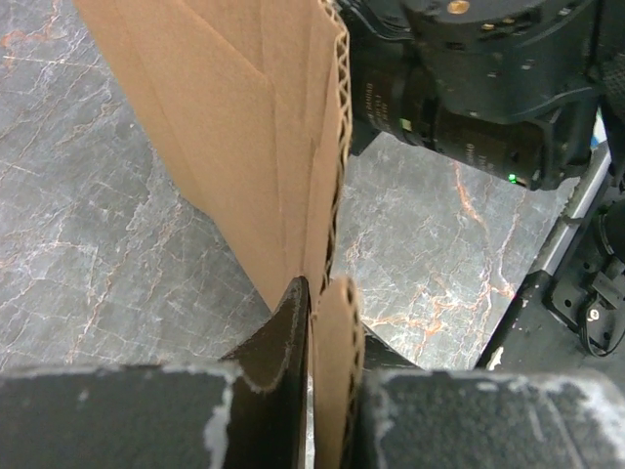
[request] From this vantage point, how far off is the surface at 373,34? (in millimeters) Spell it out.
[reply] one hundred ninety-nine millimetres
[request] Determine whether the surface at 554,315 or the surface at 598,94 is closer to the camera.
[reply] the surface at 598,94
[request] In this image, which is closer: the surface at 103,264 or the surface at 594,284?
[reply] the surface at 103,264
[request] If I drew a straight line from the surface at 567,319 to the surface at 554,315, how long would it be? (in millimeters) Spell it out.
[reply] ten millimetres
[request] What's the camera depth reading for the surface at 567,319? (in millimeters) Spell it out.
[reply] three hundred twenty-four millimetres
